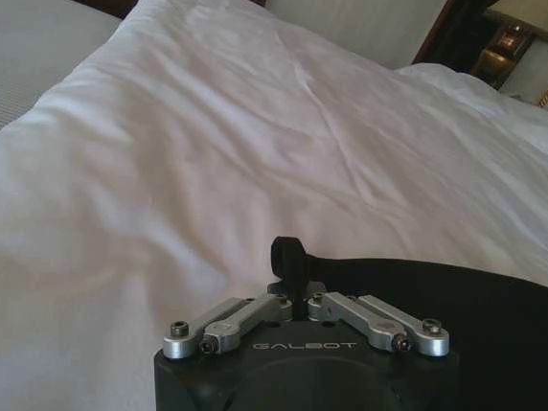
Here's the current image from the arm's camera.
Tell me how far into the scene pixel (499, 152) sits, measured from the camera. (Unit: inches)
31
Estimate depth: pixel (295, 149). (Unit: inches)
16
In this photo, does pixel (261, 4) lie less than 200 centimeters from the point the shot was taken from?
nope
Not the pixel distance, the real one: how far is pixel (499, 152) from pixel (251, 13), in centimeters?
78
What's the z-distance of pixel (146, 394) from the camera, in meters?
0.15
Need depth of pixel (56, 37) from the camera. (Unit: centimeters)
88
